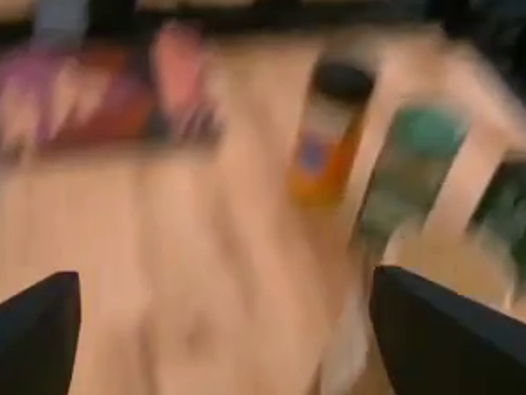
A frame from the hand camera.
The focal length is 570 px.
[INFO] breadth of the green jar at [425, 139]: 41 mm
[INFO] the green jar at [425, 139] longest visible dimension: 100 mm
